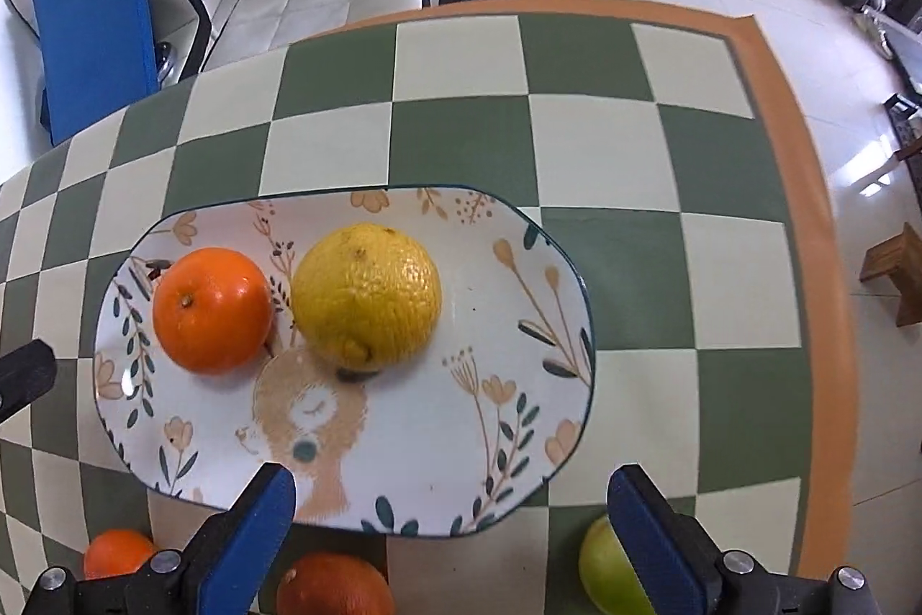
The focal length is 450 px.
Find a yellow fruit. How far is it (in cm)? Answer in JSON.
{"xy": [366, 290], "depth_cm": 15.2}
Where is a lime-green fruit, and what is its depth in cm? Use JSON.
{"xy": [610, 582], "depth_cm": 15.8}
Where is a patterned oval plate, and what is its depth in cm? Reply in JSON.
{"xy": [435, 446], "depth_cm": 19.8}
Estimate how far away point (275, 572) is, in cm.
20.8
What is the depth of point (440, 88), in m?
0.23
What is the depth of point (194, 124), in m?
0.24
